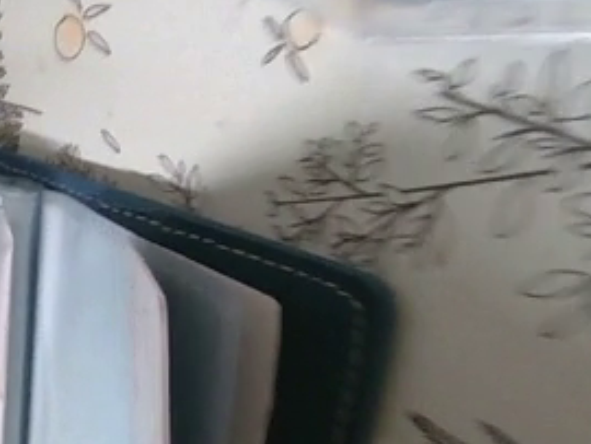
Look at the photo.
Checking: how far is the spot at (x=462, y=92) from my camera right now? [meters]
Estimated at 0.111 m.

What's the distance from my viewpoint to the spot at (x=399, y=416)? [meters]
I'd say 0.119 m.

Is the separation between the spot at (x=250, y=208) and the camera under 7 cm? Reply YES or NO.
NO

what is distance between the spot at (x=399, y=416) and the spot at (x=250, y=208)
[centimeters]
About 3.8 cm apart.

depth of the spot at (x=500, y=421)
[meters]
Maybe 0.110 m.

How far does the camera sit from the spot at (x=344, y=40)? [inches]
The depth is 4.7 in.

